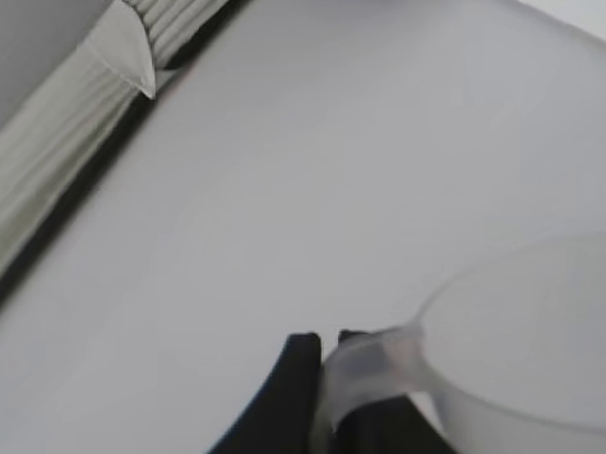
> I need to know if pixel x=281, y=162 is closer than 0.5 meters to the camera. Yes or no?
No
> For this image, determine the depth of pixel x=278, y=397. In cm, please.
It's about 9.5 centimeters away.
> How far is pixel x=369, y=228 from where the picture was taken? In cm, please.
Around 59.7 centimeters.
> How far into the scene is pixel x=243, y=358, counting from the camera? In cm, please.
It's about 61.8 centimeters away.
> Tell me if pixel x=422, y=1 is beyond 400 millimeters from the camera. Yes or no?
Yes
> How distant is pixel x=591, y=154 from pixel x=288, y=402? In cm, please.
Best guess: 45.2 centimeters.
